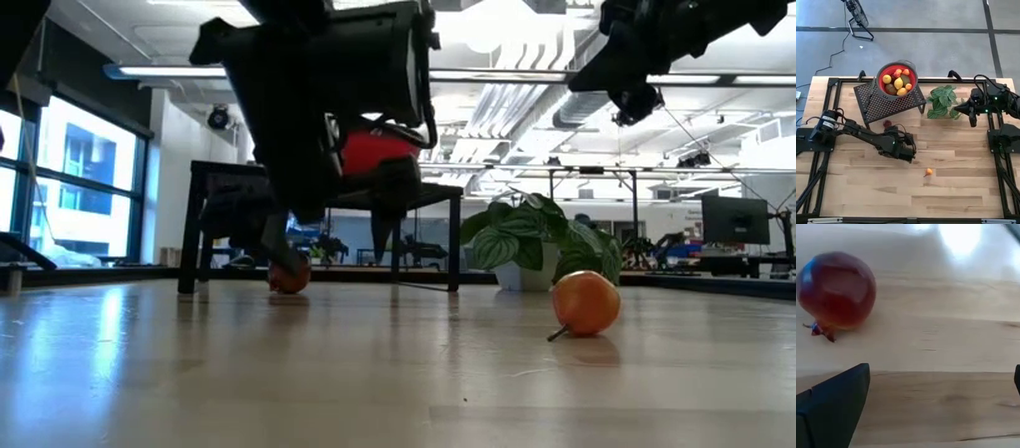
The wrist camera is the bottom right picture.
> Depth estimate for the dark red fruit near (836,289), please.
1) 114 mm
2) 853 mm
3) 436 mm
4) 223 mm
1
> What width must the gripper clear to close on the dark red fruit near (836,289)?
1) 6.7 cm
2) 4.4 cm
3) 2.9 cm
2
